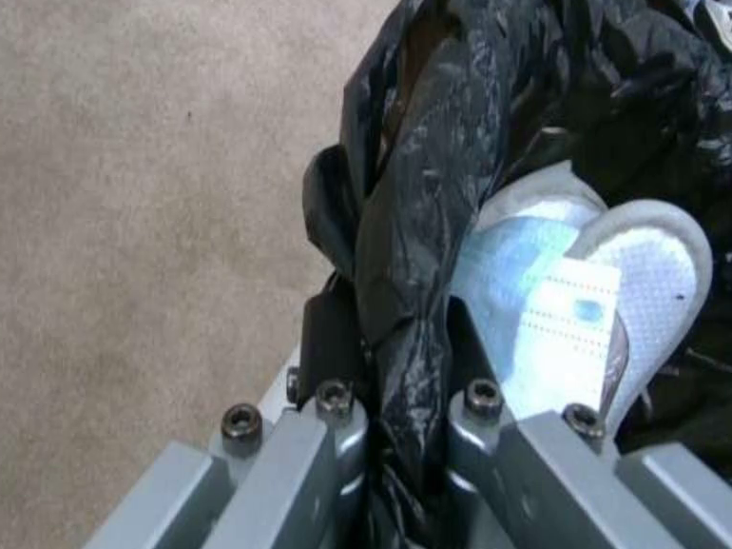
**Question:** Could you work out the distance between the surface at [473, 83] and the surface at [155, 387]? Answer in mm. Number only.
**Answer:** 439

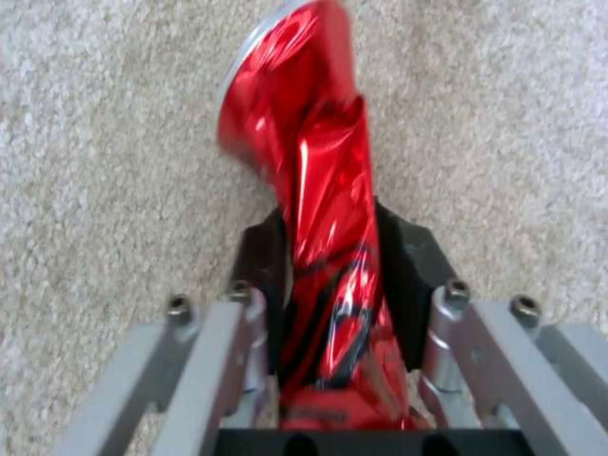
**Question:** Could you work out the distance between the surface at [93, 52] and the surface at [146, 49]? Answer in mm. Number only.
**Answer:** 25

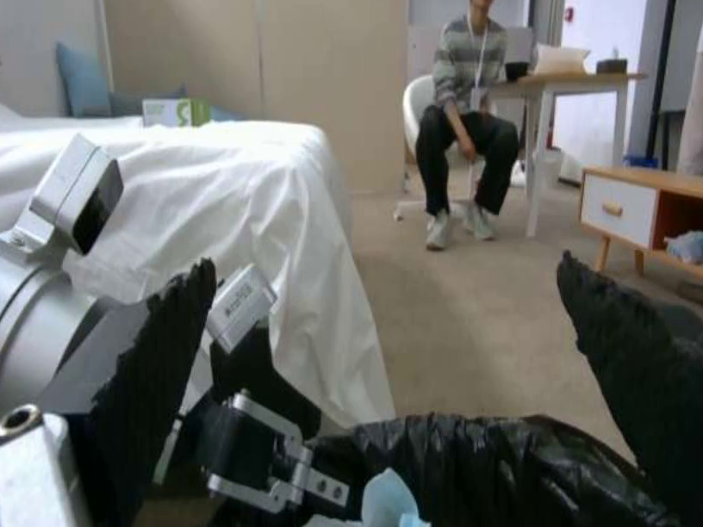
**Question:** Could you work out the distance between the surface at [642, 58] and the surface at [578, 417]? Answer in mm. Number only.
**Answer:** 3264

